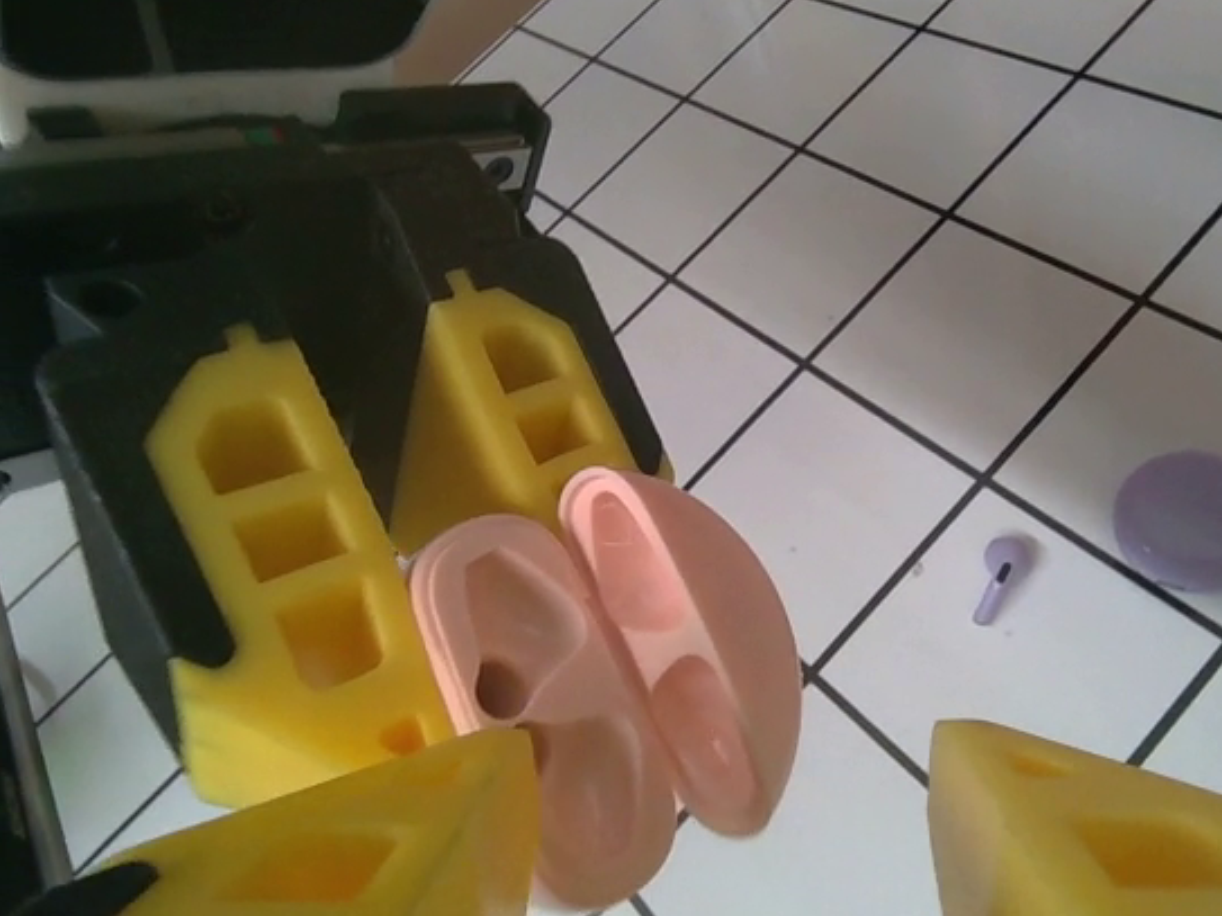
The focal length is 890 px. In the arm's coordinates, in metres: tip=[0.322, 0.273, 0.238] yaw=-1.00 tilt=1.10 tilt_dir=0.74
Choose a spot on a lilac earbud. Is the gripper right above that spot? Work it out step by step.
Lilac earbud: pixel (1011, 552)
Where the gripper would land: (752, 786)
Offset right in the image ≈ 0.036 m
Offset up in the image ≈ 0.128 m
Image right, in the arm's axes = (cos(yaw), sin(yaw)) = (cos(-1.00), sin(-1.00)) = (0.540, -0.841)
Image up, in the arm's axes = (-sin(yaw), cos(yaw)) = (0.841, 0.540)
Move = offset right × image right + offset up × image up = 0.036 × (0.540, -0.841) + 0.128 × (0.841, 0.540) = (0.127, 0.039) m
New position = tip + move = (0.322, 0.273) + (0.127, 0.039) = (0.449, 0.312) m
Length of the move = √(0.127² + 0.039²) = 0.133 m
Lined up (within 0.02 m)? 0.133 ≥ 0.02, so no
